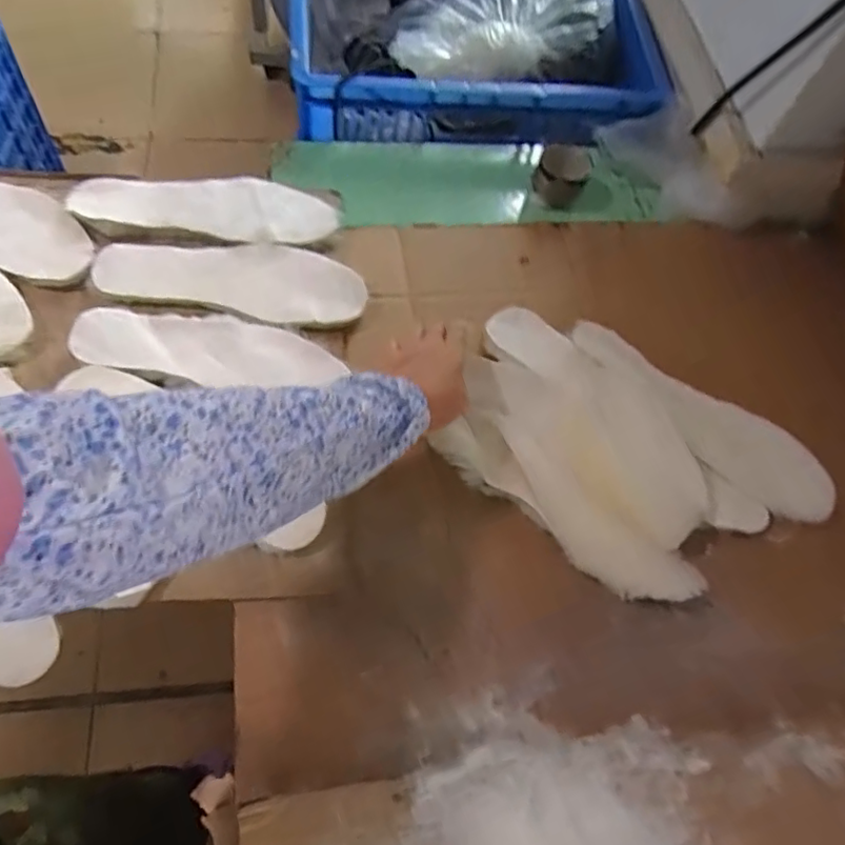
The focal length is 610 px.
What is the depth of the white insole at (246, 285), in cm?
62.9
